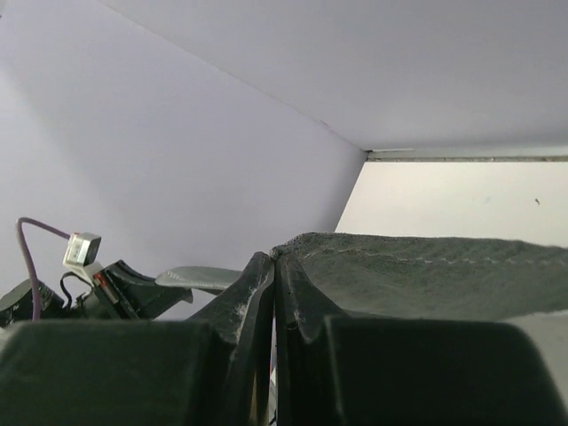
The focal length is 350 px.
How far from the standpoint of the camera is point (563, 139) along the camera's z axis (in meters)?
0.563

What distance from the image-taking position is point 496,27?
0.414 metres

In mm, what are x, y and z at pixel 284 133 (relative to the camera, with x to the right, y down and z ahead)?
(7, -219, 996)

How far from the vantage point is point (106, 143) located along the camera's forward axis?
0.835 m

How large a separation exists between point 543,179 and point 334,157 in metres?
0.577

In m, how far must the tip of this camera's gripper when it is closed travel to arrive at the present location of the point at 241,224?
0.845

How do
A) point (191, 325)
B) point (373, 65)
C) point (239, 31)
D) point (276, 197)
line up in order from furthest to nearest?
point (276, 197), point (239, 31), point (373, 65), point (191, 325)

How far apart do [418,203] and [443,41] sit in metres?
0.391

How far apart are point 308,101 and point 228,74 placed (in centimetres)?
22.4

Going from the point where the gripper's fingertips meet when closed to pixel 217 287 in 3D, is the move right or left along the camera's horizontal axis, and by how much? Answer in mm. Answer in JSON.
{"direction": "left", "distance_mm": 89}

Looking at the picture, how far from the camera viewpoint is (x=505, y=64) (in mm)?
463

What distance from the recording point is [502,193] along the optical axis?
0.620 m

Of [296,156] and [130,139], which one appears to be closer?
[130,139]

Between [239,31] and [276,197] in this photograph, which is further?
[276,197]

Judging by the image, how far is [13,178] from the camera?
0.778 metres

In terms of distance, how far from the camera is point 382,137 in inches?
35.90

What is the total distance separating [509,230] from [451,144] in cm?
26.4

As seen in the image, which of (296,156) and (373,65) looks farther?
(296,156)

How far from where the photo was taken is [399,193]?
2.804 feet

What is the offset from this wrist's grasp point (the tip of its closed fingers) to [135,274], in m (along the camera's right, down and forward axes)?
(-0.215, 0.077, 0.366)

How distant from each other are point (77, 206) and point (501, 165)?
0.923 meters

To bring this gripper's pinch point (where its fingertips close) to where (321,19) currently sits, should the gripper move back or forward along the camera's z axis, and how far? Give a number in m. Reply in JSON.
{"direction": "forward", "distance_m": 0.398}

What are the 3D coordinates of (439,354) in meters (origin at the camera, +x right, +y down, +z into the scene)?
(0.014, 0.013, 0.031)

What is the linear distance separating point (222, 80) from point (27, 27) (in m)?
0.432

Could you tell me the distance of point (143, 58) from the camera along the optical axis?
83.8cm

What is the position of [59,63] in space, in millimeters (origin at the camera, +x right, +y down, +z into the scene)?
(-504, -333, 780)

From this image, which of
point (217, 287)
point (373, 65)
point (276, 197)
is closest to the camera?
point (217, 287)
